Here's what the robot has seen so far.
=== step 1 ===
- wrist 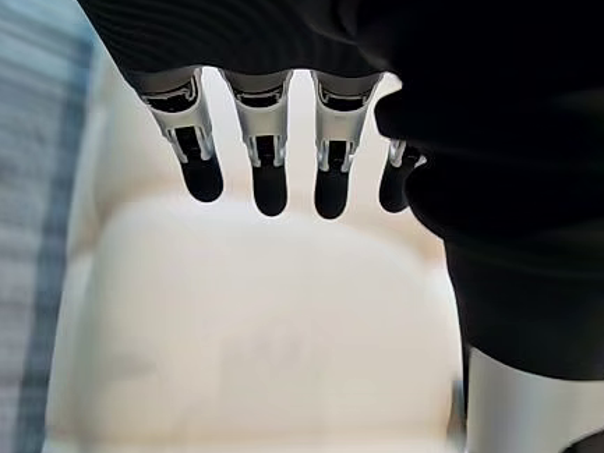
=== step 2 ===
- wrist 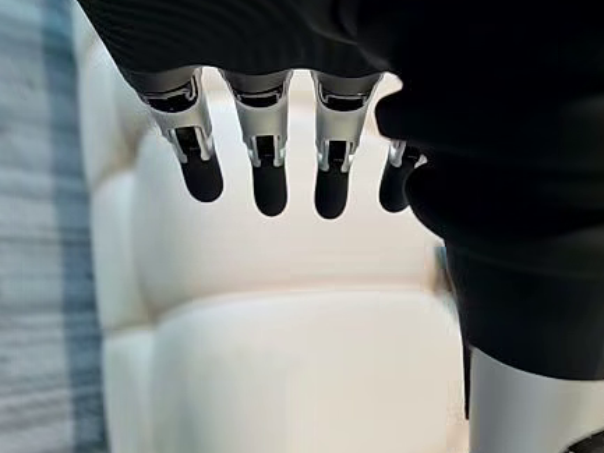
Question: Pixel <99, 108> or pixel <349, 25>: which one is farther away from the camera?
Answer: pixel <99, 108>

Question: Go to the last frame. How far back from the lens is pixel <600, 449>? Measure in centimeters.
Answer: 6.5

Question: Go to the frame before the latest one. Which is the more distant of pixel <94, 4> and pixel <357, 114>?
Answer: pixel <357, 114>

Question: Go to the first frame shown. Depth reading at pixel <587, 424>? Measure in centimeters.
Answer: 6.4

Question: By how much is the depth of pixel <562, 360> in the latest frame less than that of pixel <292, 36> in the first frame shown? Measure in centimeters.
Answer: 2.1

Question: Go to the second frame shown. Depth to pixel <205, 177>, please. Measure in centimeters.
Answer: 17.4

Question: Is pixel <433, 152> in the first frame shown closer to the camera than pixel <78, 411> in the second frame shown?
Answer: Yes.

